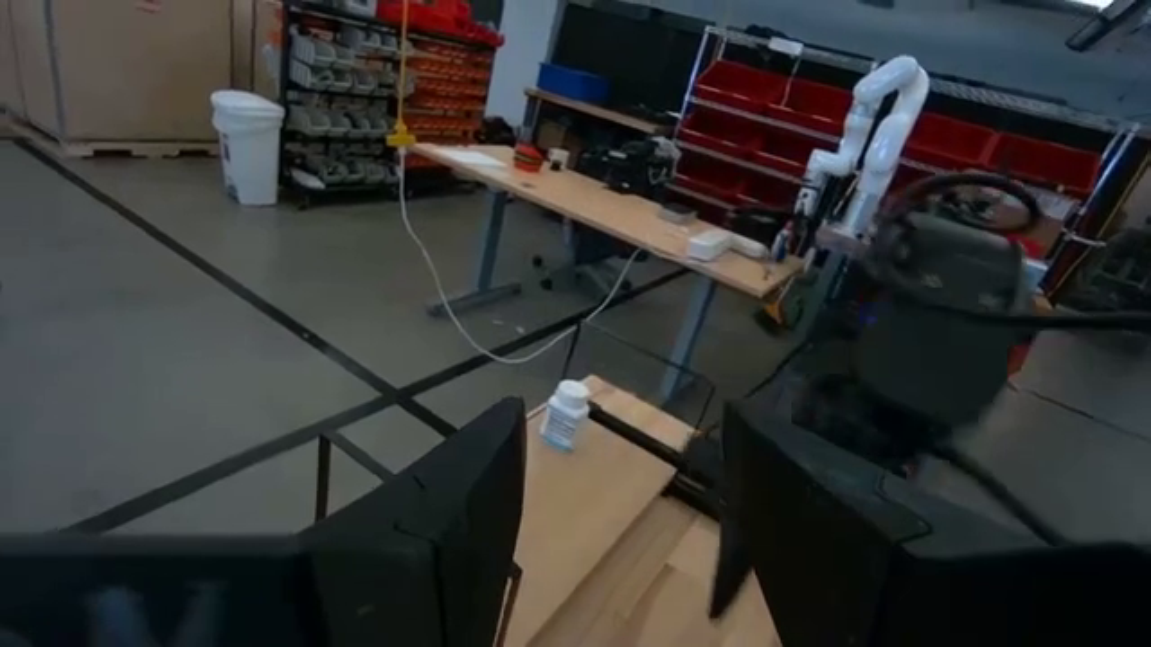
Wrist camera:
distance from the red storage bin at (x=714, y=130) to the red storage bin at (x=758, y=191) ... 63 cm
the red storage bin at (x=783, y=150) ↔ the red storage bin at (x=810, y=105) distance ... 39 cm
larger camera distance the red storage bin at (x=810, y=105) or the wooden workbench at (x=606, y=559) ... The red storage bin
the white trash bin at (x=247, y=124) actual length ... 68 cm
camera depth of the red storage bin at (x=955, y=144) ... 422 cm
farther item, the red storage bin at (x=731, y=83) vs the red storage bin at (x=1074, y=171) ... The red storage bin at (x=731, y=83)
